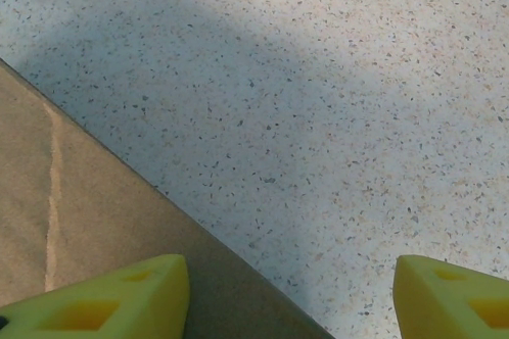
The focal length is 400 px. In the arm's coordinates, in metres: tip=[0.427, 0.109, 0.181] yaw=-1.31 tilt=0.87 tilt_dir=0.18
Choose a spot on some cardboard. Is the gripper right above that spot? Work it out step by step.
Cardboard: pixel (53, 213)
Spot straight below the gripper: (265, 291)
Gap right in the picture ≈ -0.060 m
Gap up in the picture ≈ 0.016 m
Picture right, in the arm's axes = (cos(yaw), sin(yaw)) = (cos(-1.31), sin(-1.31)) = (0.258, -0.966)
Picture up, in the arm's axes = (-sin(yaw), cos(yaw)) = (0.966, 0.258)
Move = gap right · picture right + gap up · picture up = -0.060 · (0.258, -0.966) + 0.016 · (0.966, 0.258) = (0.000, 0.062) m
New position = tip + move = (0.427, 0.109) + (0.000, 0.062) = (0.427, 0.171) m
Length of the move = √(0.000² + 0.062²) = 0.062 m
Lined up (within 0.02 m)? 0.062 ≥ 0.02, so no
